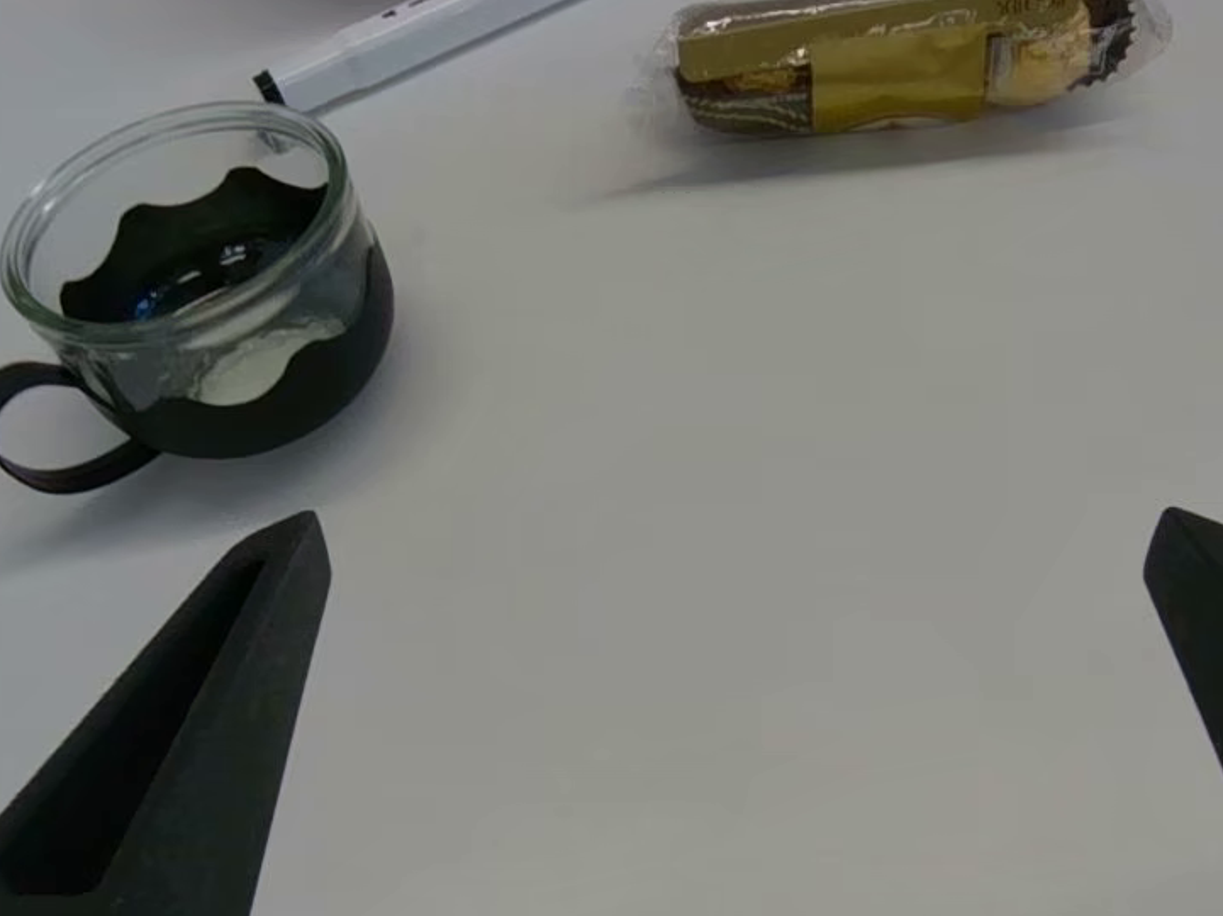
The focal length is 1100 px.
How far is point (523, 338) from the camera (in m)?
0.273
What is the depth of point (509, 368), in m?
0.269
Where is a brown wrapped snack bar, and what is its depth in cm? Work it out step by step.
Position in the image: (901, 53)
Opposite edges: (670, 73), (1136, 25)
Apparent size = √((1136 − 670)² + (73 − 25)²) = 468 px
True size ≈ 11.6 cm
Distance from the camera = focal length × true size ÷ apparent size = 1100 × 11.6 ÷ 468 = 27.3 cm
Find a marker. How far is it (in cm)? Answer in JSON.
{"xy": [433, 34], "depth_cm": 34.4}
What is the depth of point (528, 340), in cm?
27.3
